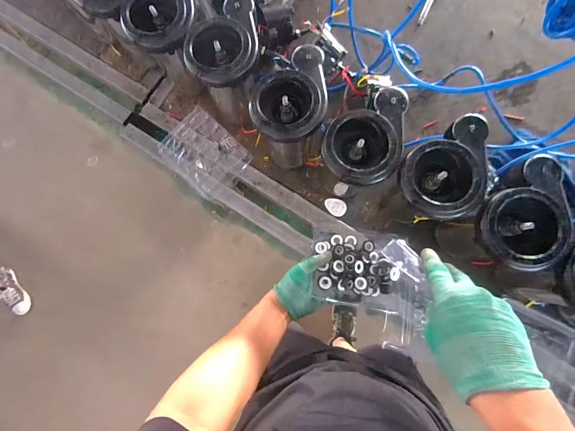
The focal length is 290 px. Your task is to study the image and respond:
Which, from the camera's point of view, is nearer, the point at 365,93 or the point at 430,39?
the point at 365,93

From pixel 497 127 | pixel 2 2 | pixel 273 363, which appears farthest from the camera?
pixel 2 2

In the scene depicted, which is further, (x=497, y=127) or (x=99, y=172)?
(x=99, y=172)

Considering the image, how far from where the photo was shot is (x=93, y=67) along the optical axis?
67.8cm

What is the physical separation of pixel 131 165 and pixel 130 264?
571 mm

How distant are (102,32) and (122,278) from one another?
1405mm

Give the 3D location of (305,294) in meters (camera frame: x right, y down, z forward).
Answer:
(0.032, 0.139, 0.509)

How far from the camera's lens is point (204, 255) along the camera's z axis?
1.499 m

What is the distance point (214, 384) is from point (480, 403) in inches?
11.99

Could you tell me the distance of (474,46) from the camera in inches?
25.58

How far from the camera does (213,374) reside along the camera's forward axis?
1.289ft

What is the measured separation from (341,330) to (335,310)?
8.3cm

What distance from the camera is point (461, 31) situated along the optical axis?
0.659m

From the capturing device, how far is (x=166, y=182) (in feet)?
5.408

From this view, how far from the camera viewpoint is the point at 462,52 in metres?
0.649

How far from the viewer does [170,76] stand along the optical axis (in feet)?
2.064

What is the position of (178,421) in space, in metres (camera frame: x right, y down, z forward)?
(-0.131, 0.248, 0.345)

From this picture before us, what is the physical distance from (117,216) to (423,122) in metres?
1.612

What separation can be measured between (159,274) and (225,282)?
40.7cm

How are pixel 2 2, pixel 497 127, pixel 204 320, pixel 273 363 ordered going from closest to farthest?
1. pixel 273 363
2. pixel 497 127
3. pixel 2 2
4. pixel 204 320

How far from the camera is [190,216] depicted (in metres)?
1.657

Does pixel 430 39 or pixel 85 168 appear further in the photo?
pixel 85 168

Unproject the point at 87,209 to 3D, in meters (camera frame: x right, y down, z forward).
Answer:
(-1.080, -0.035, 1.547)
